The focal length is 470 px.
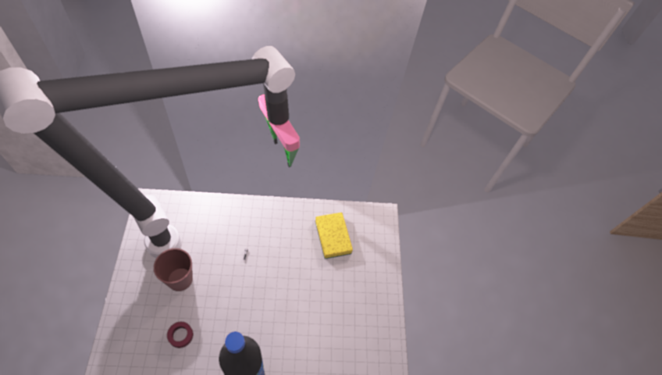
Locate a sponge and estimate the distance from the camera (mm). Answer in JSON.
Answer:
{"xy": [333, 235], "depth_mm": 1163}

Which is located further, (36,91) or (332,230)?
(332,230)

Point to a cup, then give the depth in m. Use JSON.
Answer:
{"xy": [174, 269], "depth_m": 1.097}

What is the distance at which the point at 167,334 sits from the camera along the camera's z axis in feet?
3.312

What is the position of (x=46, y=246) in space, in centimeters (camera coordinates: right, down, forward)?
(-115.2, 23.9, 189.2)

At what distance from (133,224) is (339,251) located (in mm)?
515

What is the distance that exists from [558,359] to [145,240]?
161.2cm

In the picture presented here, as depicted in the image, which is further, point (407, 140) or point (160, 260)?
point (407, 140)

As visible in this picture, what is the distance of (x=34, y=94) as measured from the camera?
2.022 feet

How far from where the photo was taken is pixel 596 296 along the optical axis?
198.5cm

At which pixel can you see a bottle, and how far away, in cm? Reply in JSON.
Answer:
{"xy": [240, 355], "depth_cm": 77.5}

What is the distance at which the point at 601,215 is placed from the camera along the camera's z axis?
2.207 metres

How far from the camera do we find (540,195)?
2.236m

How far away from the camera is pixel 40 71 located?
2219mm

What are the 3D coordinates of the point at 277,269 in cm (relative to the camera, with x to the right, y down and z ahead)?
(-12.9, 19.7, 113.0)

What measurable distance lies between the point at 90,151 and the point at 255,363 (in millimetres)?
454

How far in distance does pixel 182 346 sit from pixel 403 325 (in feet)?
1.623

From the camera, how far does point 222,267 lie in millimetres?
1120

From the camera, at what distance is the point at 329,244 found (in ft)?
3.767

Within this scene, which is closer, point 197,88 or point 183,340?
point 197,88
